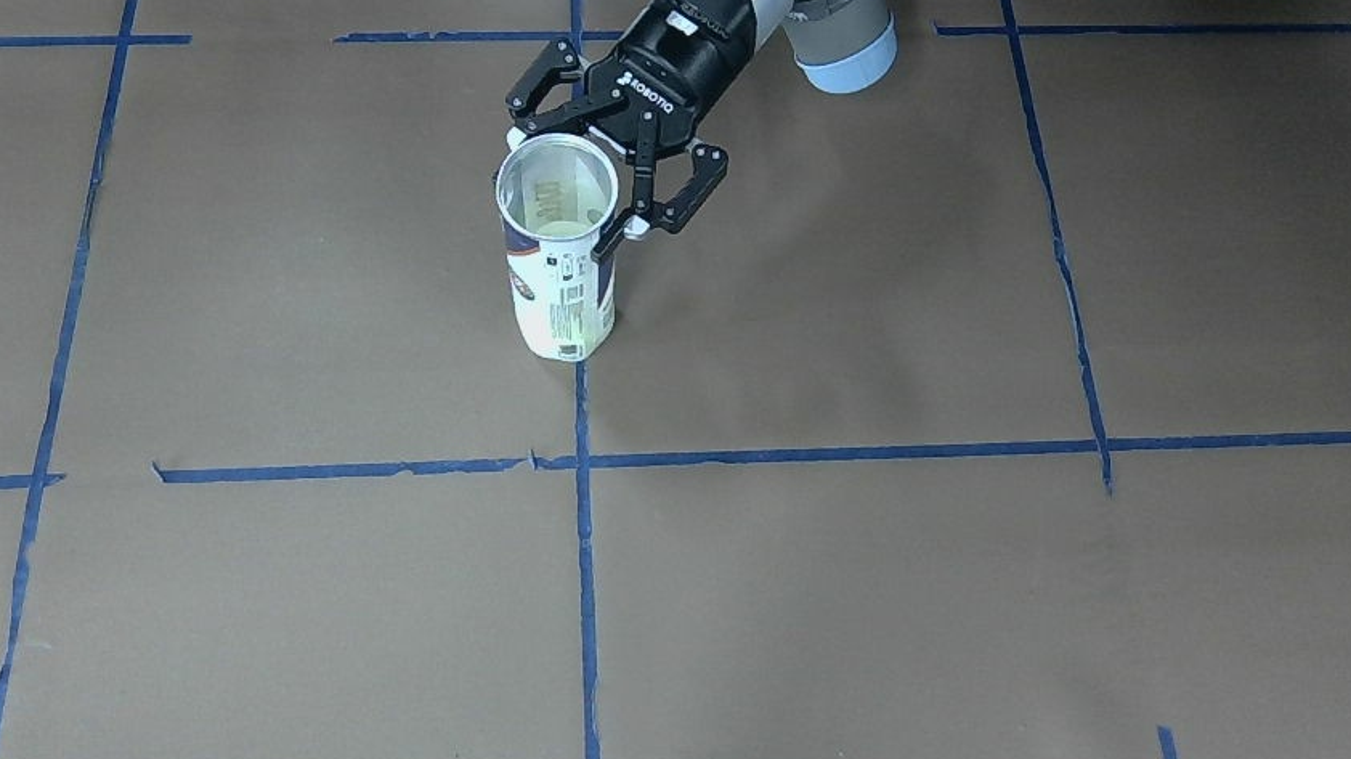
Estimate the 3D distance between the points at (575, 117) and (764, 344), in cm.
26.2
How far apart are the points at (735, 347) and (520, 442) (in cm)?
18.4
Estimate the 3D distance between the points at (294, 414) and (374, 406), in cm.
6.1
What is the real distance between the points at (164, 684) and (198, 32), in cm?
55.4
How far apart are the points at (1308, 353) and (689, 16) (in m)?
0.586
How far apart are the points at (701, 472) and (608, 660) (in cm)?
15.3
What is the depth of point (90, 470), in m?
0.818
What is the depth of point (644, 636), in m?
0.784
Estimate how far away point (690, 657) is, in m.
0.782
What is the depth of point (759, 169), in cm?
94.7
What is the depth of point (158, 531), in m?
0.804
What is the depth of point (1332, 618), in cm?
81.2
